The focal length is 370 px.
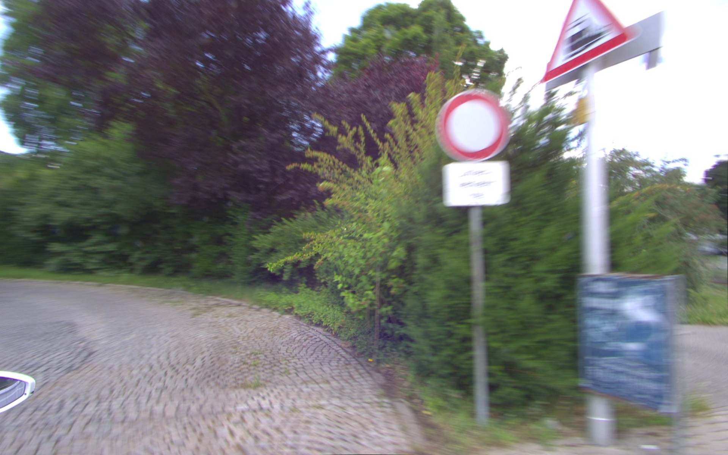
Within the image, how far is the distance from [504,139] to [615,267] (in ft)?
4.89

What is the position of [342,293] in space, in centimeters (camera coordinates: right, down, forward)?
(-42, 110, 724)

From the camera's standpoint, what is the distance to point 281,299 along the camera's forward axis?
28.8 feet

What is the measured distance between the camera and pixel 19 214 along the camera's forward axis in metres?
15.9

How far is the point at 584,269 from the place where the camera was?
3.26 meters

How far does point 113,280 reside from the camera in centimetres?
1334

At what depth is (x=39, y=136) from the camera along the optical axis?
2770 centimetres

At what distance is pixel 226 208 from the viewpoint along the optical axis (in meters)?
12.4

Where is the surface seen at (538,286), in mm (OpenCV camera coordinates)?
(1458, 414, 3113)

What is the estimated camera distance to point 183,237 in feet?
44.8

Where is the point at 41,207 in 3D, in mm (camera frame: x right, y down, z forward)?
(-12520, -995, 14434)

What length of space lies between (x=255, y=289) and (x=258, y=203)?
2.72 metres

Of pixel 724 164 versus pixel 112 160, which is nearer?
pixel 112 160

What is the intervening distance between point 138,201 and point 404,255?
11319 mm

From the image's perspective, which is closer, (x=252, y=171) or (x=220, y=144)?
(x=252, y=171)

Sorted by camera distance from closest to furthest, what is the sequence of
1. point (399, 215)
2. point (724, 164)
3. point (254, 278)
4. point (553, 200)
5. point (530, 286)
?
point (530, 286) < point (553, 200) < point (399, 215) < point (254, 278) < point (724, 164)

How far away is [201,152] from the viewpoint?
1122 centimetres

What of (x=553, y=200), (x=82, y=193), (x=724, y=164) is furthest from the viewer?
(x=724, y=164)

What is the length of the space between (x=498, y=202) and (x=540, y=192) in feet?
1.44

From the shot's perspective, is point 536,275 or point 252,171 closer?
point 536,275

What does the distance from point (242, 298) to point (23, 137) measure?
26011 mm

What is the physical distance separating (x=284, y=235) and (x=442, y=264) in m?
6.99

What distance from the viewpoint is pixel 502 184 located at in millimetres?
3152
